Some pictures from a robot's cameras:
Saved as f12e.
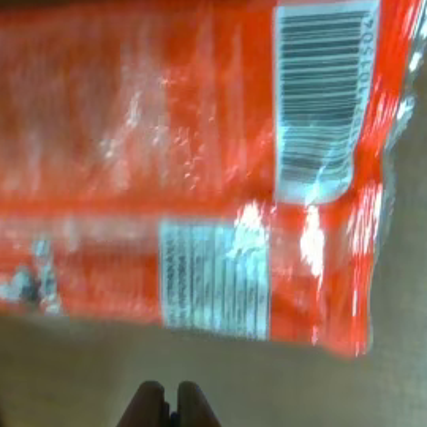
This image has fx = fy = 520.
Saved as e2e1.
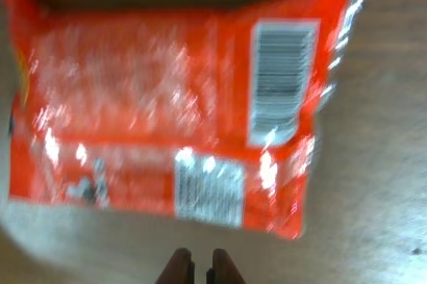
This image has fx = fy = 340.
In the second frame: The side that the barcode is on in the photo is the right.
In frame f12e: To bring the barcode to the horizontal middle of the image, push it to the left.
